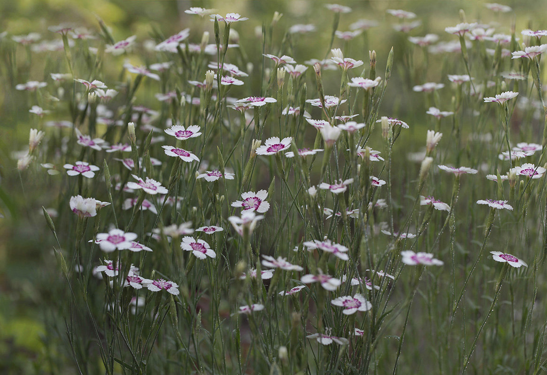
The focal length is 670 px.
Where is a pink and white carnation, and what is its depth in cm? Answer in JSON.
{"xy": [352, 304], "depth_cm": 29.0}
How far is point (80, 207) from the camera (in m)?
0.298
